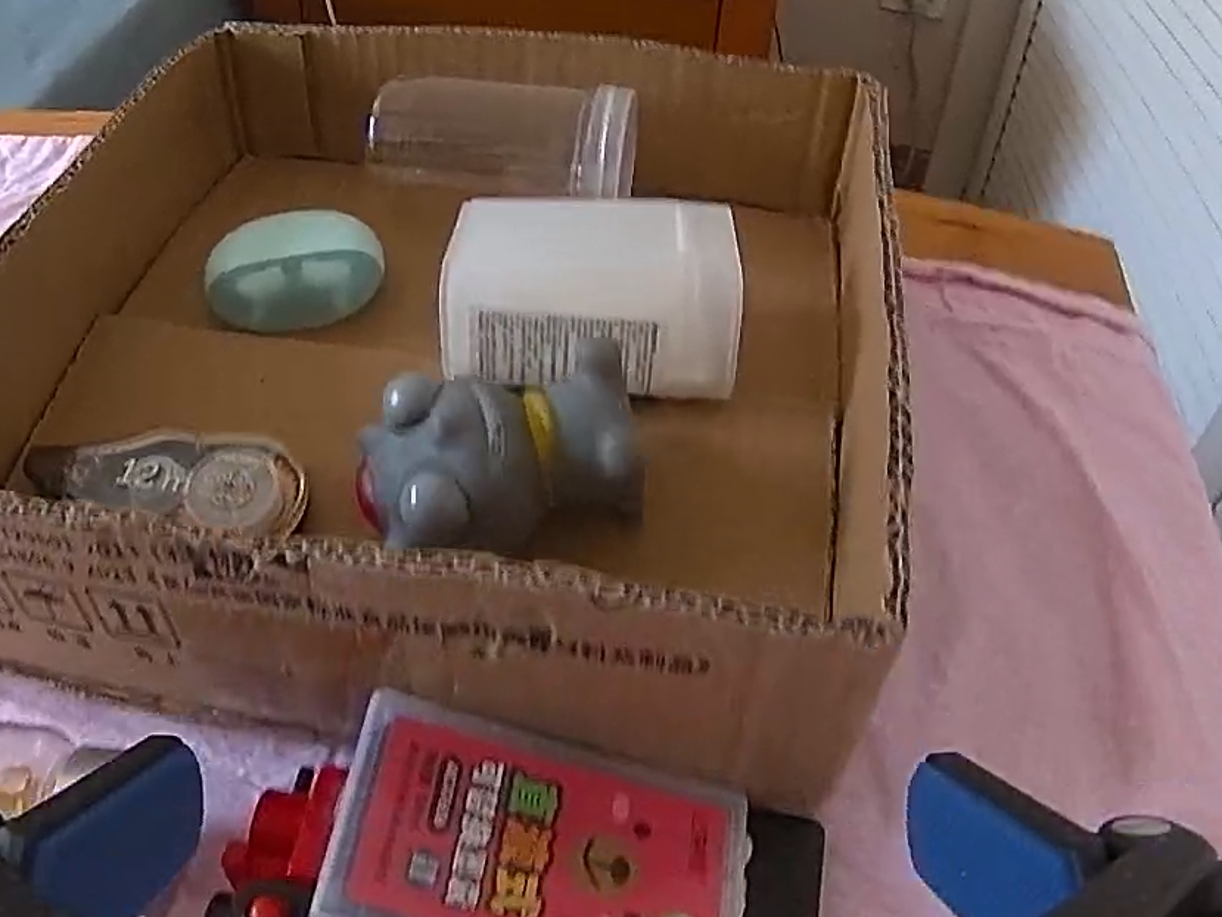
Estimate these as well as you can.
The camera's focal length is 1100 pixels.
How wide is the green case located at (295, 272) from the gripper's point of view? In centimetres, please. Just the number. 6.0
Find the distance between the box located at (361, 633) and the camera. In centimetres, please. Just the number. 22.2
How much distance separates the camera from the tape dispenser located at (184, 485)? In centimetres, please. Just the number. 28.9
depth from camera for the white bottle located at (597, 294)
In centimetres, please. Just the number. 29.5
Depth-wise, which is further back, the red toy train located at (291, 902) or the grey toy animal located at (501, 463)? grey toy animal
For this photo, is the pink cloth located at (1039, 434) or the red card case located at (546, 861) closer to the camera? red card case
